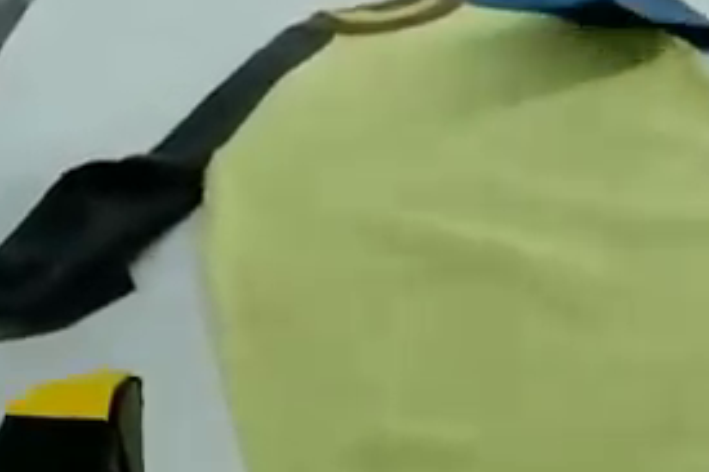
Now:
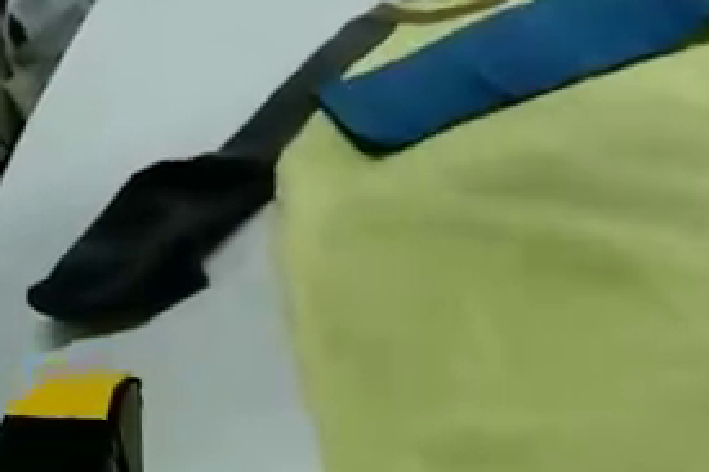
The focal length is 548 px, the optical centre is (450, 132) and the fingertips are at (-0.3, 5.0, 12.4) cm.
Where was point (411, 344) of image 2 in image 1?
[337, 352]
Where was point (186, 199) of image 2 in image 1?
[116, 201]
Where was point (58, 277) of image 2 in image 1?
out of view
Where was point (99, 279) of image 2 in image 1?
[26, 278]
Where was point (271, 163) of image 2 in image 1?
[201, 168]
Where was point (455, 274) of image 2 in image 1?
[384, 285]
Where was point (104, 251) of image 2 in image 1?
[32, 250]
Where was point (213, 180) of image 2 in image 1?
[143, 182]
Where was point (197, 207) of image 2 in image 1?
[126, 209]
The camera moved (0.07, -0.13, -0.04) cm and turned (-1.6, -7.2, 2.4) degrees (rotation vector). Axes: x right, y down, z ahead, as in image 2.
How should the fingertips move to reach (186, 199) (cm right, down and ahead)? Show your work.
Same point in image 1: (116, 201)
Lens distortion: too large to triangulate
Estimated depth ≈ 28.2 cm
Right of the camera ≈ -14.9 cm
Down from the camera ≈ 3.8 cm
Offset = (right, down, depth) - fingertips = (-14.9, 3.8, 28.2) - (-0.3, 5.0, 12.4) = (-14.6, -1.2, 15.8) cm
Would the fingertips close on that exact spot? no
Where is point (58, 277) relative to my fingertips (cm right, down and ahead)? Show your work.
Same point in image 1: out of view, so can't triangulate
Estimated depth ≈ 23.1 cm
Right of the camera ≈ -21.1 cm
Down from the camera ≈ 7.8 cm
Offset = (right, down, depth) - fingertips = (-21.1, 7.8, 23.1) - (-0.3, 5.0, 12.4) = (-20.8, 2.8, 10.7) cm
Would the fingertips close on that exact spot? no
